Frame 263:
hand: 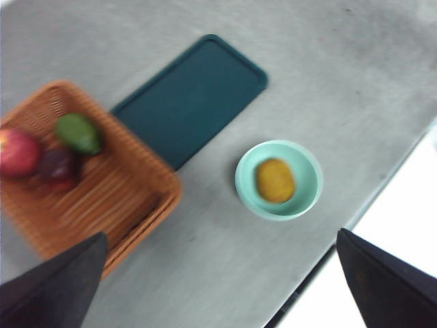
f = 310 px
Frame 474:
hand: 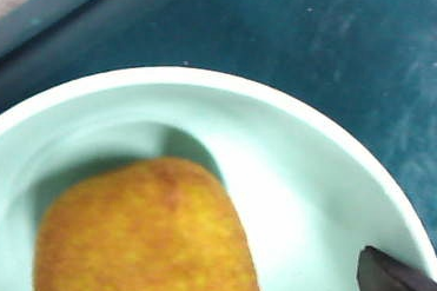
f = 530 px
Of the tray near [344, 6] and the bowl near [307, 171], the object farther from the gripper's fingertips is the tray.
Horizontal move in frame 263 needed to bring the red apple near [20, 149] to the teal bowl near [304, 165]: right.
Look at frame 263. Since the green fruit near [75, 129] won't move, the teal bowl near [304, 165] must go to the left in the image to meet it.
